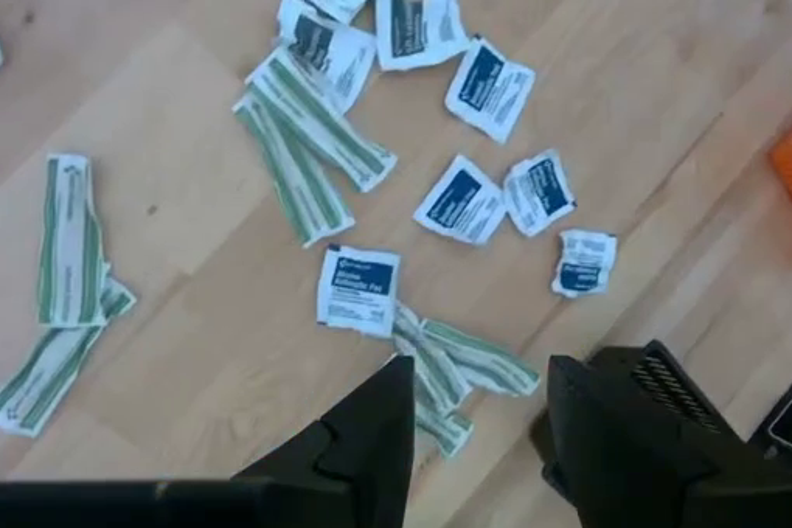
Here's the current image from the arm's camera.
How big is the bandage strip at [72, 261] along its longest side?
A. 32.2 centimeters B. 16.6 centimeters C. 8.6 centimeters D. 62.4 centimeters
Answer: C. 8.6 centimeters
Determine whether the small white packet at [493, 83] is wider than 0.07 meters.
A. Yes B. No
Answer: B. No
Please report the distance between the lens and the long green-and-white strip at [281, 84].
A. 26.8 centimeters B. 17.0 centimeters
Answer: A. 26.8 centimeters
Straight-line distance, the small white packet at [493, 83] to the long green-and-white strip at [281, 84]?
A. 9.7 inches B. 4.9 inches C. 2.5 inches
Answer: B. 4.9 inches
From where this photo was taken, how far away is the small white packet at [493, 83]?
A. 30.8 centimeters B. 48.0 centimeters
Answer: A. 30.8 centimeters
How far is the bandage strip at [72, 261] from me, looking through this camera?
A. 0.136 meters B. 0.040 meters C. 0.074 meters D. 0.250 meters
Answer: D. 0.250 meters
